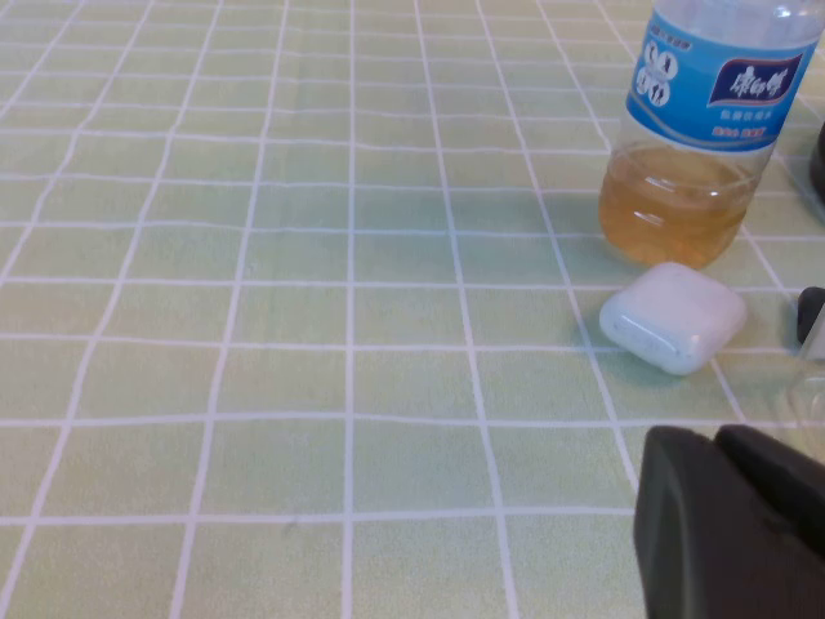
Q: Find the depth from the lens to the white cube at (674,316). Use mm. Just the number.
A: 293
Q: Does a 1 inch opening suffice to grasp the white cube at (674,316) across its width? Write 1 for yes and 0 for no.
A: 0
